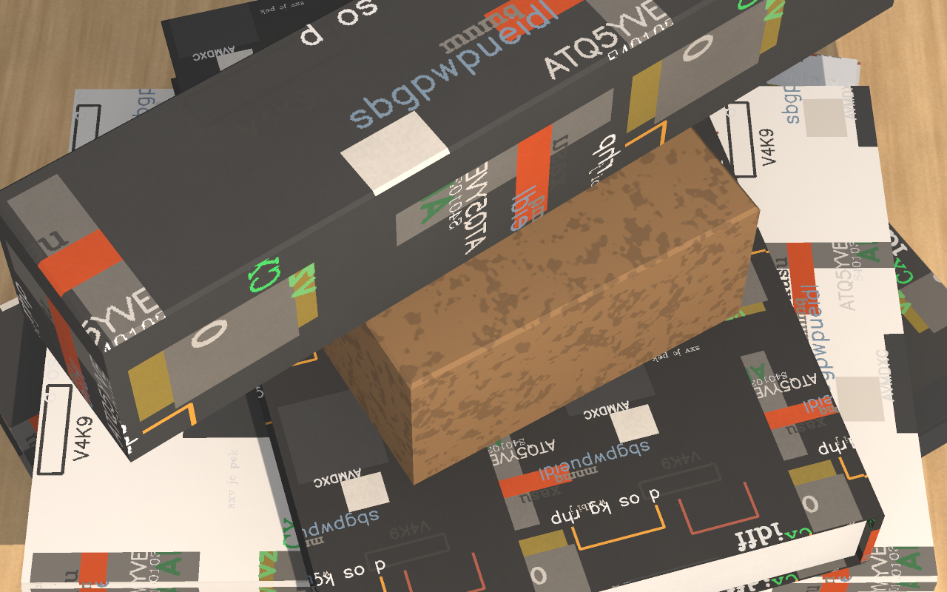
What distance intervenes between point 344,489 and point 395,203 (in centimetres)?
7.9

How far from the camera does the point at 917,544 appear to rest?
1.571 feet

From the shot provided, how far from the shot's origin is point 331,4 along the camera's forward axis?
1.741 ft

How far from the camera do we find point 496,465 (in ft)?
1.517

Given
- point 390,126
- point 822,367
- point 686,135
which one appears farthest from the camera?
point 822,367

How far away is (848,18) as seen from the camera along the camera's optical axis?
1.536 ft

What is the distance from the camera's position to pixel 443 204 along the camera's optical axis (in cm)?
41.8

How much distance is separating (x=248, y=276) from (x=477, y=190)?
53mm

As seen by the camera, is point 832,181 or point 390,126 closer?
point 390,126

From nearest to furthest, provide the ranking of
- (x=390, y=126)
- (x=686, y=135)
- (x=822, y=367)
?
(x=390, y=126) → (x=686, y=135) → (x=822, y=367)

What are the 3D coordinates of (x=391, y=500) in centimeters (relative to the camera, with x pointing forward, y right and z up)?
(45.8, -1.7, -4.3)

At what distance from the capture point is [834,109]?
0.544 metres

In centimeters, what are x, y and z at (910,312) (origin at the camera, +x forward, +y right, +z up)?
(53.4, 10.7, -0.4)

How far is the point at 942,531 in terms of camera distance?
0.541 metres

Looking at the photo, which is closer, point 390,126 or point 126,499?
point 390,126

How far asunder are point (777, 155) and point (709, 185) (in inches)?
3.51

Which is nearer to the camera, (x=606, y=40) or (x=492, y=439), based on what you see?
(x=606, y=40)

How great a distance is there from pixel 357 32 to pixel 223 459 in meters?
0.116

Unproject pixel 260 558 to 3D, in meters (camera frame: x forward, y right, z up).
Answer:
(0.476, -0.046, -0.057)

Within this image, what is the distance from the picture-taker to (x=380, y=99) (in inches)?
16.18

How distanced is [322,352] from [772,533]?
0.105m

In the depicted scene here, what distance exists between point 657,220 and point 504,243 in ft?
0.104

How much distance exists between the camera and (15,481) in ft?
1.792
